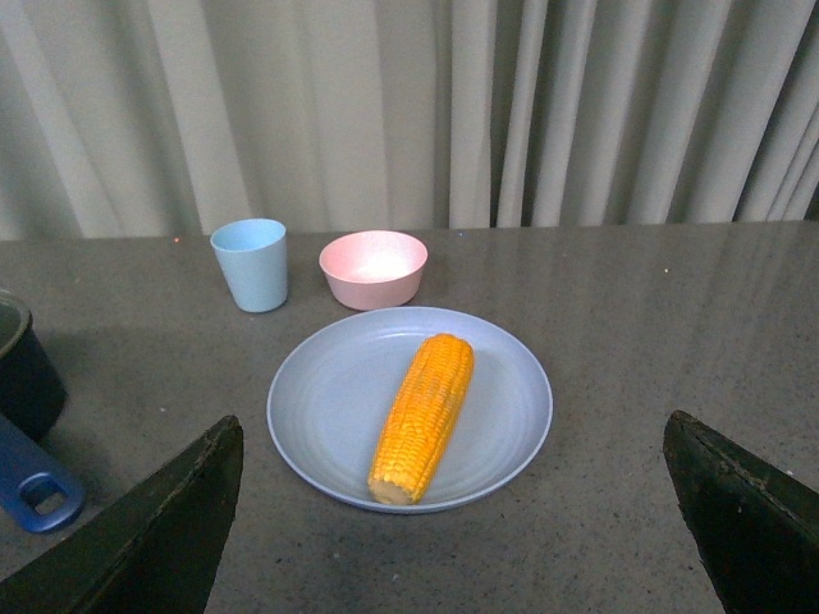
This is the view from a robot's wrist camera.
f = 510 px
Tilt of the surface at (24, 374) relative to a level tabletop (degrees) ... 86
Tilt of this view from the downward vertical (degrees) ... 57
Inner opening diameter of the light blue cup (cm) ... 6.8
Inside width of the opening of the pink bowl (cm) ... 10.7
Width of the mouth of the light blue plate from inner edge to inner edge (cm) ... 21.1
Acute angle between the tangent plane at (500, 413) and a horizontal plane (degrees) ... 8
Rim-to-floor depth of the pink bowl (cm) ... 3.9
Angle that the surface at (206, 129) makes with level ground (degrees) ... 86
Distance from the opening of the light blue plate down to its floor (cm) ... 2.4
